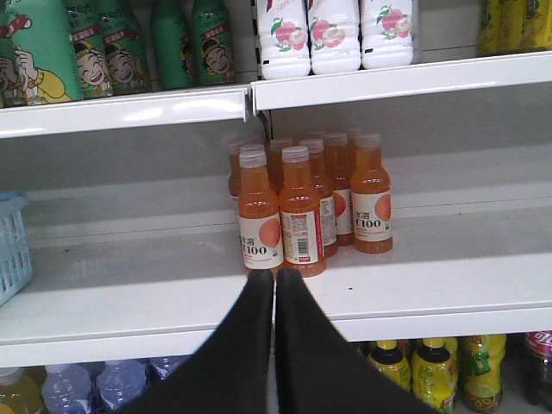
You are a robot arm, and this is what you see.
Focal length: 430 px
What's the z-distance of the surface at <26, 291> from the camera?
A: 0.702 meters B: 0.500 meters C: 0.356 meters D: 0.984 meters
A
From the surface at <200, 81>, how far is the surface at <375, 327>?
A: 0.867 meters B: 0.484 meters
B
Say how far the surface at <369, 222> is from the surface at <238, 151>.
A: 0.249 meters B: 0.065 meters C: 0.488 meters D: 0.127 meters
A
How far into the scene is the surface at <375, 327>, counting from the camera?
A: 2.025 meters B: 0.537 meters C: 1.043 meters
B
